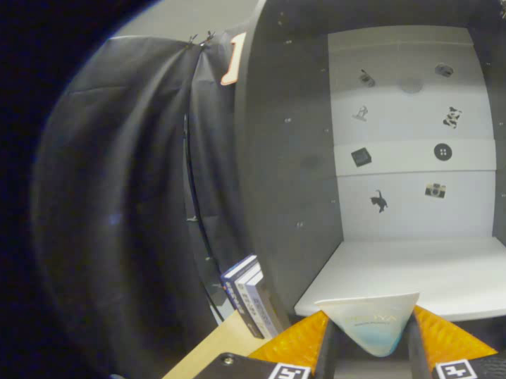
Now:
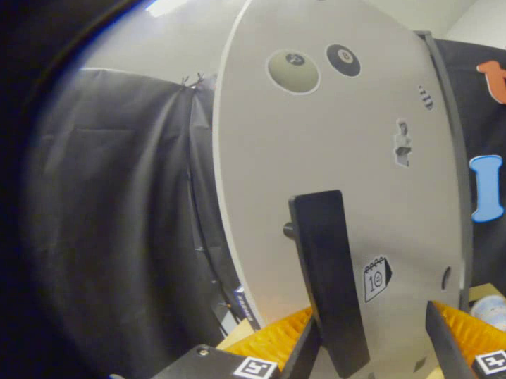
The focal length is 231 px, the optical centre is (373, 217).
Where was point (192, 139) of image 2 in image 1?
[194, 94]
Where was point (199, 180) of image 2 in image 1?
[197, 138]
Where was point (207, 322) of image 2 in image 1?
[198, 306]
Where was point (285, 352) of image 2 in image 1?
on the gripper
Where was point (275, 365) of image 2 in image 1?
on the gripper
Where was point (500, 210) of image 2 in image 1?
out of view
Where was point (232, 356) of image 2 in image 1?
on the gripper
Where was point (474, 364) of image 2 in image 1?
on the gripper
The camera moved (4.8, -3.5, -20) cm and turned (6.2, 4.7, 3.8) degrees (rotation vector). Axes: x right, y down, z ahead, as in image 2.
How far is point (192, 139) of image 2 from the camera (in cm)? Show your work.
In image 1: (194, 94)
Lens distortion: too large to triangulate
Estimated depth: about 74.7 cm
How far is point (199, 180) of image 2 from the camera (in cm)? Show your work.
In image 1: (197, 138)
Lens distortion: too large to triangulate
Estimated depth: about 77.3 cm
